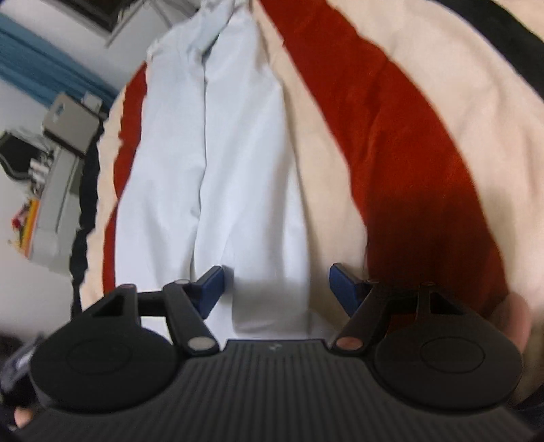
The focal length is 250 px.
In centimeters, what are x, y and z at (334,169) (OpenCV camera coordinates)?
(4.0, -3.0, 17.4)

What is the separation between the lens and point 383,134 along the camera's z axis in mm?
167

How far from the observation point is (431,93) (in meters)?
0.155

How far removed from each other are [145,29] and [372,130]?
1.782 metres

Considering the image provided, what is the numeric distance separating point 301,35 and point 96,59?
6.177 ft

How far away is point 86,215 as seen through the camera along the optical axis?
16.33 inches

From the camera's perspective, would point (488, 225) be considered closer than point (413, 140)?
Yes

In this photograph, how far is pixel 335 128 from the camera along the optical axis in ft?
0.603

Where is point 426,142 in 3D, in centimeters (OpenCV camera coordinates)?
(10.4, -4.8, 15.0)

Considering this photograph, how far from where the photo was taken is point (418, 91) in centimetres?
16.2

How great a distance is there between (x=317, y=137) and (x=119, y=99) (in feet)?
2.026

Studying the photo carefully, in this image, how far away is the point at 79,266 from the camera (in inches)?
14.39

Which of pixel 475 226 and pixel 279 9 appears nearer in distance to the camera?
pixel 475 226

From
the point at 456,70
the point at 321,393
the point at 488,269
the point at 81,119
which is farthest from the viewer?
the point at 81,119

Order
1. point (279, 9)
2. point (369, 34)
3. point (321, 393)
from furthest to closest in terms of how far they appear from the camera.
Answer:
point (279, 9) > point (369, 34) > point (321, 393)

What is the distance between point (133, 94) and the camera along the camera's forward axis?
478 mm

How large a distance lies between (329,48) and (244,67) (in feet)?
0.317

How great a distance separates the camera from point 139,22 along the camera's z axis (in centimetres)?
111.3

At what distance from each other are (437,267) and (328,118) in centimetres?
13.6

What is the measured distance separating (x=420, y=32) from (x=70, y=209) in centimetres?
149.9

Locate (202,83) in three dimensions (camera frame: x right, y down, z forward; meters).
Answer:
(-0.099, -0.171, 0.298)

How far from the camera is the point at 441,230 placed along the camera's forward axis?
129mm

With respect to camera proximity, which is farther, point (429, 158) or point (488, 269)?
point (429, 158)
